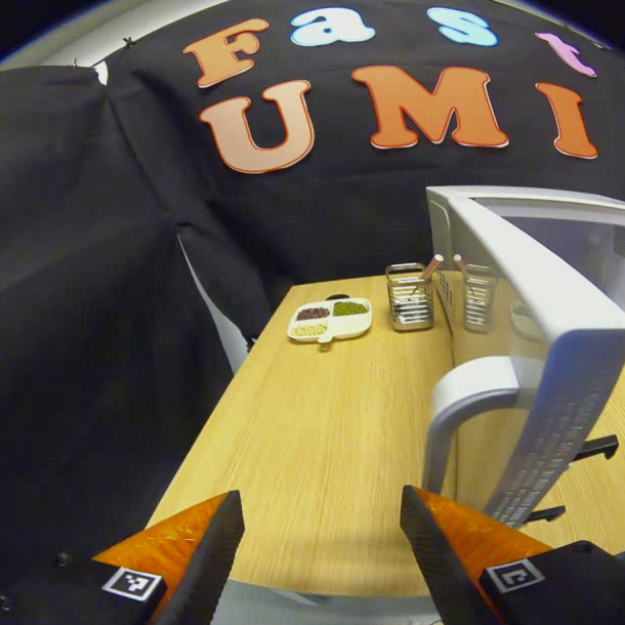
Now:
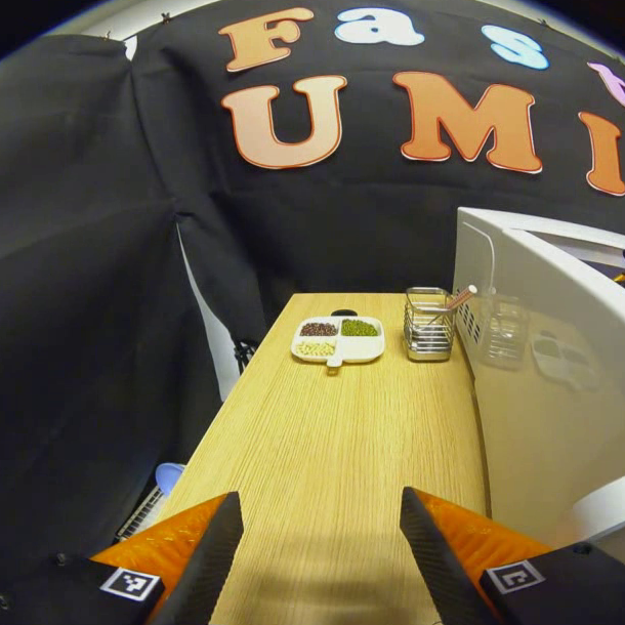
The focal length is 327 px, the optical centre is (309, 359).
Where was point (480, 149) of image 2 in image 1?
[445, 130]
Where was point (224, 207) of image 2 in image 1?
[219, 213]
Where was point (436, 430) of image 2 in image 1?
[419, 390]
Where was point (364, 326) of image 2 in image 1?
[353, 306]
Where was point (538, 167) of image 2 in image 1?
[504, 140]
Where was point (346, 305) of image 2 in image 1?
[340, 290]
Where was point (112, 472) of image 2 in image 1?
[139, 466]
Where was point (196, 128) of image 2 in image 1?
[180, 143]
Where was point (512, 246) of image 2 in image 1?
[456, 212]
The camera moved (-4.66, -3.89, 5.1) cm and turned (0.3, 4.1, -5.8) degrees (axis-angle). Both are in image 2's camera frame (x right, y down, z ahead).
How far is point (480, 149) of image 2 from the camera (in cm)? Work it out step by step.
Same point in image 1: (445, 130)
Lens distortion: too large to triangulate
Depth ≈ 54.7 cm
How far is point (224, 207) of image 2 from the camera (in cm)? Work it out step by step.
Same point in image 1: (219, 213)
Lens distortion: too large to triangulate
Depth ≈ 83.8 cm
